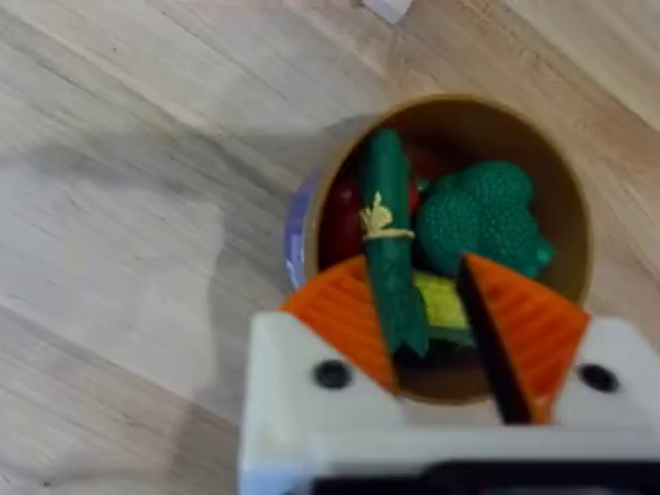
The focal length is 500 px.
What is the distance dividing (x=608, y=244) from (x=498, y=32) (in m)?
0.17

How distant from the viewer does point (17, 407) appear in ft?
0.85

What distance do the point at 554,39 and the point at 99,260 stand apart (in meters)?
0.33

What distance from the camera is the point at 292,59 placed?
30.0cm

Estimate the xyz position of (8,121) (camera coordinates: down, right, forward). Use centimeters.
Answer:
(-6.7, -17.1, 25.5)

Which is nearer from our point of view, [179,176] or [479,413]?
[179,176]

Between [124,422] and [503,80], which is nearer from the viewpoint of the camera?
[124,422]

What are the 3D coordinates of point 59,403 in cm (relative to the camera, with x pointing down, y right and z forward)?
(8.7, -15.0, 26.7)

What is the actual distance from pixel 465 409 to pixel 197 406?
17.6 cm

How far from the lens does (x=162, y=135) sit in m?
0.28

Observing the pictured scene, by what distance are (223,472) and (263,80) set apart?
0.23 metres

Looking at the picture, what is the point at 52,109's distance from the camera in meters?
0.26

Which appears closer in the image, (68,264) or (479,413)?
(68,264)

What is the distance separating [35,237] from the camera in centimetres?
26.1

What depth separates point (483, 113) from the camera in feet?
0.78

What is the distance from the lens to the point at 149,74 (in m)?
0.28

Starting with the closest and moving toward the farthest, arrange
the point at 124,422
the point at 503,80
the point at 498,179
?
the point at 498,179, the point at 124,422, the point at 503,80

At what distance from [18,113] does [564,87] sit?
1.127 feet

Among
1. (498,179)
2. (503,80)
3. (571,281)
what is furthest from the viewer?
(503,80)

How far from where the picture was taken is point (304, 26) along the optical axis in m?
0.30

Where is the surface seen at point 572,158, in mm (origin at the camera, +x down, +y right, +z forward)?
(-61, 167, 361)

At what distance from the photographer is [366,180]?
22.6 centimetres

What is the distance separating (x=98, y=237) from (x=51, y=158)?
0.159ft
